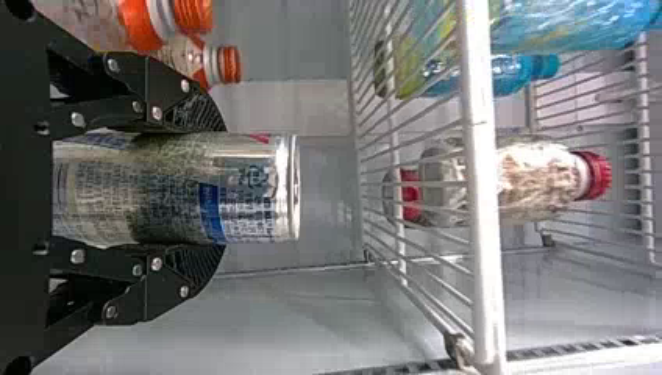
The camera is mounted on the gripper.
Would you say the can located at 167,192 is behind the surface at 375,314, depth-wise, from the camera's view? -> No.
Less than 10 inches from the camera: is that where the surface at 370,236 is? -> No.
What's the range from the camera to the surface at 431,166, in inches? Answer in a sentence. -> The depth is 9.6 inches.
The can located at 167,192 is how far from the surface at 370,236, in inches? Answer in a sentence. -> That's roughly 14.5 inches.
